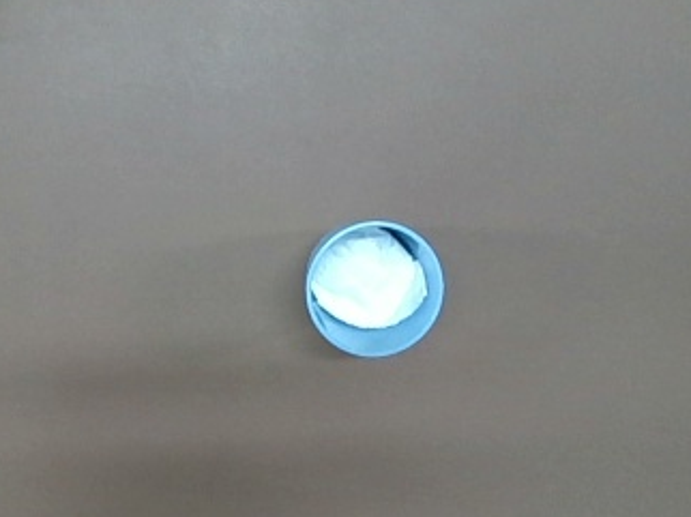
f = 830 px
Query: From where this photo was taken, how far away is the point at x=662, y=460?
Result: 24.8 inches
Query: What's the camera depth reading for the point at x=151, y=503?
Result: 23.3 inches
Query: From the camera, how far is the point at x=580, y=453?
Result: 24.5 inches
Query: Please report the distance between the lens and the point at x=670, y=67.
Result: 23.5 inches
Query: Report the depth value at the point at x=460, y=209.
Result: 23.3 inches
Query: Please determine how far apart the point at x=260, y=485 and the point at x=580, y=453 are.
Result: 9.1 inches
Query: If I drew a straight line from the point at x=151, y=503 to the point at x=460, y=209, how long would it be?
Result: 12.0 inches
